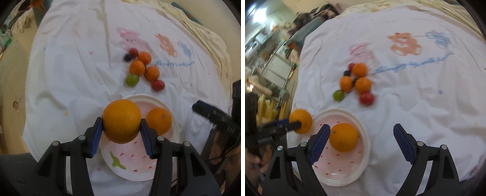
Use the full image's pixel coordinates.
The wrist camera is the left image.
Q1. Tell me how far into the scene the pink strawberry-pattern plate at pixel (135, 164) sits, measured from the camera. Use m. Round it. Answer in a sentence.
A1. Relative to the camera, the pink strawberry-pattern plate at pixel (135, 164) sits at a depth of 0.16 m.

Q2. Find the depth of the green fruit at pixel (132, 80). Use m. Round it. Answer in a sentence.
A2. The green fruit at pixel (132, 80) has a depth from the camera of 0.22 m.

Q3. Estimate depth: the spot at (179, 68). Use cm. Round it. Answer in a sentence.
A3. The spot at (179, 68) has a depth from the camera of 31 cm.

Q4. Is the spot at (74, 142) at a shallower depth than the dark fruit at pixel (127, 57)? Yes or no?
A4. Yes

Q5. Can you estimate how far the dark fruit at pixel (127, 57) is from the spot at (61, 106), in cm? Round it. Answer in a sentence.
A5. From the spot at (61, 106) to the dark fruit at pixel (127, 57) it is 21 cm.

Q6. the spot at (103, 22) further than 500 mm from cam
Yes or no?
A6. No

